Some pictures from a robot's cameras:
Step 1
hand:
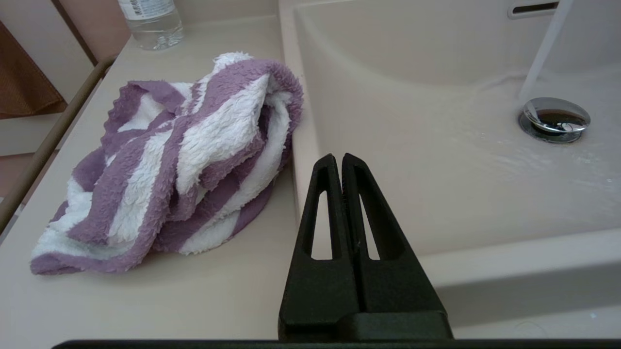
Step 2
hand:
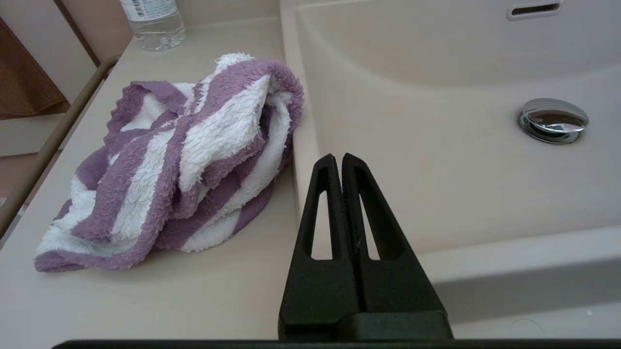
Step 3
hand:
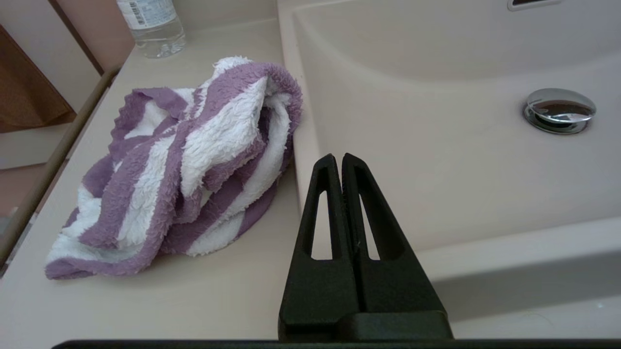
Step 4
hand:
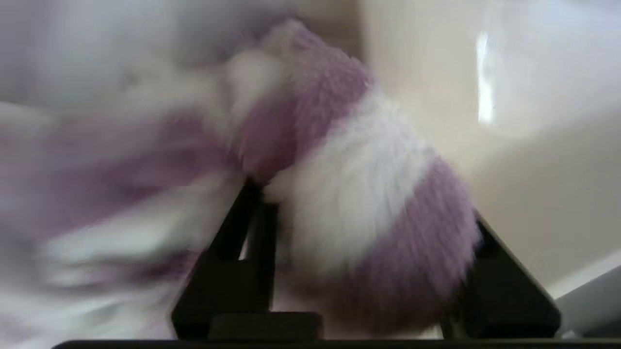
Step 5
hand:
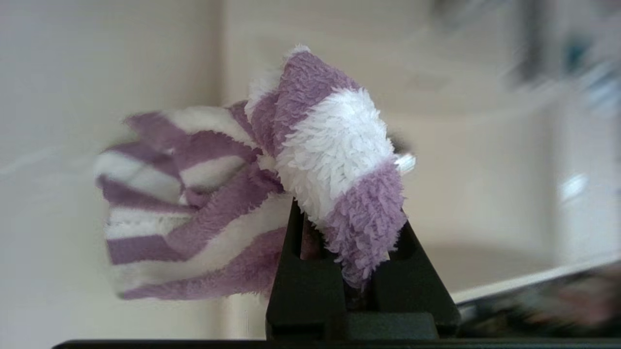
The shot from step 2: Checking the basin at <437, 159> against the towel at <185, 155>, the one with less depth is the towel.
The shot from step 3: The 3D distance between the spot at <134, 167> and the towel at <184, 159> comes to 0.047 m.
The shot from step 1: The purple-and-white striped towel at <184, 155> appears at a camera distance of 0.153 m.
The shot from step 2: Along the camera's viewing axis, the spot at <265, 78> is 0.160 m out.
